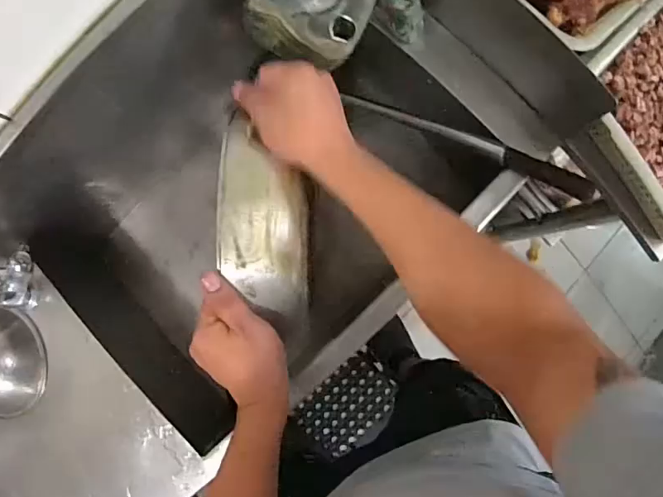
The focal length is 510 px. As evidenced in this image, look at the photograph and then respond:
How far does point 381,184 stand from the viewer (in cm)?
40.6

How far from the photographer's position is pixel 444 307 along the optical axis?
37.1 centimetres

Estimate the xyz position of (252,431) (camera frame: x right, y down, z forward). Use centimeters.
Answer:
(-6.3, 15.2, 40.4)

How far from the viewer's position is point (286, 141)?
422 millimetres

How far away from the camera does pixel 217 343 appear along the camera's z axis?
41.9cm

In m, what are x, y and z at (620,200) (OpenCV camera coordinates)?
(0.349, -0.065, 0.543)

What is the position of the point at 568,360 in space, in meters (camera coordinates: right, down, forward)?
(0.158, 0.068, 0.305)

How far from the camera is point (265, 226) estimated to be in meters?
0.43

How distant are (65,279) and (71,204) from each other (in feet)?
0.37

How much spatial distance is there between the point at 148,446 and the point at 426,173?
21.26 inches

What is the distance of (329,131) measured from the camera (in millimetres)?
419

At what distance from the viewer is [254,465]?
0.39 m

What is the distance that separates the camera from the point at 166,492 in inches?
21.47

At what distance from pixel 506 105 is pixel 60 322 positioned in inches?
23.36

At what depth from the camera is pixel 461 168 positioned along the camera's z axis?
753 mm
